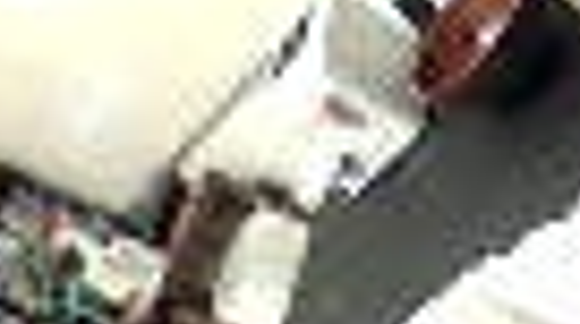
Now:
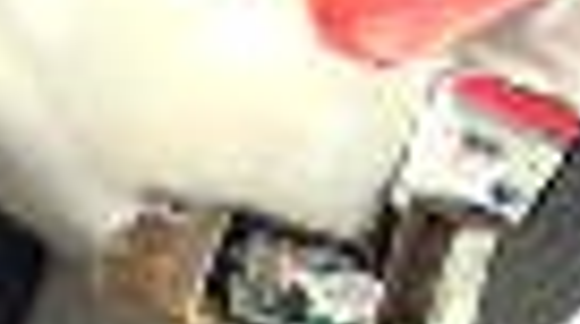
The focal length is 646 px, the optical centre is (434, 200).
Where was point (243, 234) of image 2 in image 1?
[6, 193]
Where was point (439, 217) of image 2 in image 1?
[232, 197]
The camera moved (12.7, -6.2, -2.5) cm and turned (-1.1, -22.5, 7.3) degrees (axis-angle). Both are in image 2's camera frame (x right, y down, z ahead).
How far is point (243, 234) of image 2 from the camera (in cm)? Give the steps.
In image 1: (6, 193)
Lens distortion: too large to triangulate
Estimated depth: about 271.4 cm
